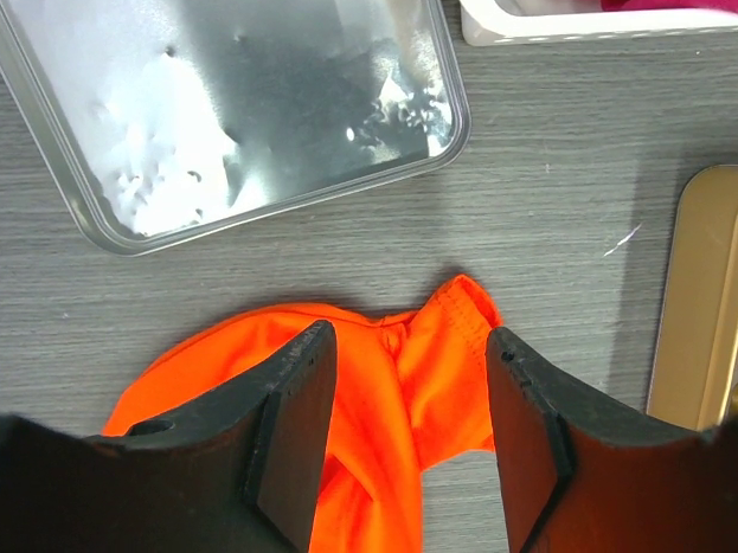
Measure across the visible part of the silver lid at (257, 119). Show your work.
True size ≈ 20.1 cm
Edges: (24, 119), (470, 119)
Apparent size = 470 − 24 = 446 px
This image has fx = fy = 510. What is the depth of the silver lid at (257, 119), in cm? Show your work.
Distance from the camera = focal length × true size / apparent size = 510 × 20.1 / 446 = 23.0 cm
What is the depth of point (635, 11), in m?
0.165
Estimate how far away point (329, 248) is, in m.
0.254
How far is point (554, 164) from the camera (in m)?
0.250
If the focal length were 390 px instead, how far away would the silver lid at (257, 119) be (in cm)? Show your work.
Distance from the camera = focal length × true size / apparent size = 390 × 20.1 / 446 = 17.6 cm
